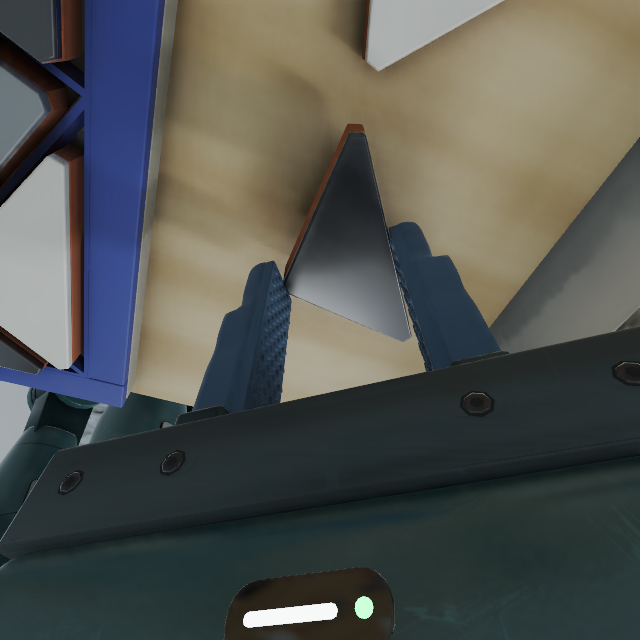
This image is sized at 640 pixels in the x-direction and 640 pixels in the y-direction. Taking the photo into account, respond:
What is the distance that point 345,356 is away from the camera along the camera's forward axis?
21.2cm

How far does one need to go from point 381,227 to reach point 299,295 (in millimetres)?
41

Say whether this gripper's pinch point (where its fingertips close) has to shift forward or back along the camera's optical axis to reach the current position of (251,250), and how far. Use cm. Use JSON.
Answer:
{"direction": "forward", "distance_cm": 2.4}

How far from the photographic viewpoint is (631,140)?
0.480ft

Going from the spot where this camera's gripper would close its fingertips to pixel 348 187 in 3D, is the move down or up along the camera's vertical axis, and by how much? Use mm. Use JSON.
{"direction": "up", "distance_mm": 23}

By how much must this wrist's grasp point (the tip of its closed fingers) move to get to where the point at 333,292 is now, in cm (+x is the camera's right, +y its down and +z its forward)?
(-0.1, 1.0, 0.2)

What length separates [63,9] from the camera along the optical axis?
106 mm

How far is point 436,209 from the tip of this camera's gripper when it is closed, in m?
0.050

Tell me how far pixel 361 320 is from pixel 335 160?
6.3 centimetres

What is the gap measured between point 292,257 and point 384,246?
0.035 metres

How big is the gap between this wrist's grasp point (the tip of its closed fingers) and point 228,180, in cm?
5.5

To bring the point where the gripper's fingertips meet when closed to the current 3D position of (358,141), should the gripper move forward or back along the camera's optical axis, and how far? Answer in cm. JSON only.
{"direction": "back", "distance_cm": 3.1}

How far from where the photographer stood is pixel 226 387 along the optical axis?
97mm

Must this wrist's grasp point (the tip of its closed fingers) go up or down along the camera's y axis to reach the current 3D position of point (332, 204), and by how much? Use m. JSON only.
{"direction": "up", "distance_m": 0.018}

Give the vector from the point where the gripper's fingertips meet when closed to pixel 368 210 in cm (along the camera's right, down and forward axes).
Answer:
(1.0, -1.6, -1.8)

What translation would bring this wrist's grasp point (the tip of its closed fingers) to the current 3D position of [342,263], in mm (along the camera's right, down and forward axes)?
(2, 0, -6)

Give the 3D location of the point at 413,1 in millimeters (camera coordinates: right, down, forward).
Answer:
(26, -90, 111)

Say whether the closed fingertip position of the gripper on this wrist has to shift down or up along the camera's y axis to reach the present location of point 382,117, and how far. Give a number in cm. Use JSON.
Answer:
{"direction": "up", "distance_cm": 5.3}

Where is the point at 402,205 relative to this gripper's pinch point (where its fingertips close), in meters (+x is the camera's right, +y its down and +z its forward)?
(0.027, -0.026, 0.011)

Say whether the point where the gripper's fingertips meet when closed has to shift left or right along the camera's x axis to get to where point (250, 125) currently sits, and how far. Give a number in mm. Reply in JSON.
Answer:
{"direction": "left", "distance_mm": 32}
